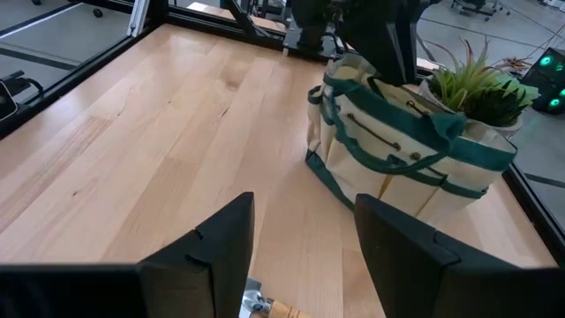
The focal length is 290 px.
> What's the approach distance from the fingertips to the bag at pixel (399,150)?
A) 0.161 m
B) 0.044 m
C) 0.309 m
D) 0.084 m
A
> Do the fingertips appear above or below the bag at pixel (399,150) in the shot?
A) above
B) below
B
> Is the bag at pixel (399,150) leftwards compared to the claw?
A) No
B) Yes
A
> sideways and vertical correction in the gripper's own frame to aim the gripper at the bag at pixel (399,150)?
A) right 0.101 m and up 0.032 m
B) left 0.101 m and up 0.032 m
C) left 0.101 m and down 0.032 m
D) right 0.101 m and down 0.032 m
D
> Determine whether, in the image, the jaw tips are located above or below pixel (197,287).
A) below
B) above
B
